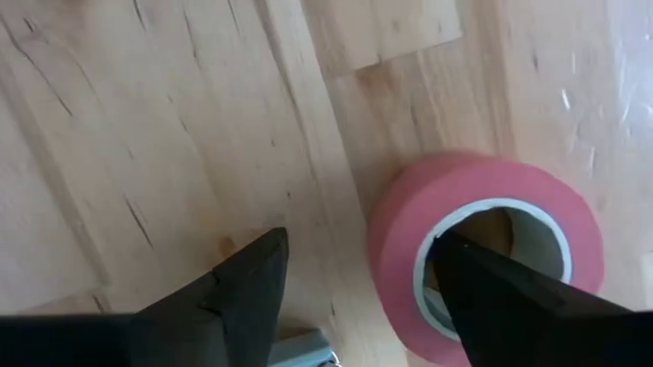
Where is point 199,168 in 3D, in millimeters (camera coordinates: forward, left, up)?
(108, 44, 5)

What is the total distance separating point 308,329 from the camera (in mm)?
121

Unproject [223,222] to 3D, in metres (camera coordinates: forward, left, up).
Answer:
(0.112, 0.037, -0.013)

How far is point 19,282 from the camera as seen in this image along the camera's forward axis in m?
0.12

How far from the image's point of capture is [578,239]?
0.09 meters

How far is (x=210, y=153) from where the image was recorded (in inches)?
4.21

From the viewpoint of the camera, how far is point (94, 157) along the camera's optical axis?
0.11 meters

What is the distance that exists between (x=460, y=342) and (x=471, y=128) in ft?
0.21

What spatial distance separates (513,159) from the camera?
10.9cm

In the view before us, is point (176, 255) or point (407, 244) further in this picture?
point (176, 255)

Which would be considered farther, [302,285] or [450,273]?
[302,285]

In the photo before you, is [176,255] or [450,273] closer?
[450,273]

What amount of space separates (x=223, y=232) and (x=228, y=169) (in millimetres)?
22

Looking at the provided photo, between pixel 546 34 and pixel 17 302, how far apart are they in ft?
0.66

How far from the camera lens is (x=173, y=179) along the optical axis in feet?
0.36

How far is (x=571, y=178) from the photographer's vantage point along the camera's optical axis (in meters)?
0.11

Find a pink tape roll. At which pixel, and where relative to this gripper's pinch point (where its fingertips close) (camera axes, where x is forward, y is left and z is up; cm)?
(409, 229), offset (-2.3, -1.0, 0.6)

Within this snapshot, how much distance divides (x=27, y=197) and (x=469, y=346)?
14.4cm
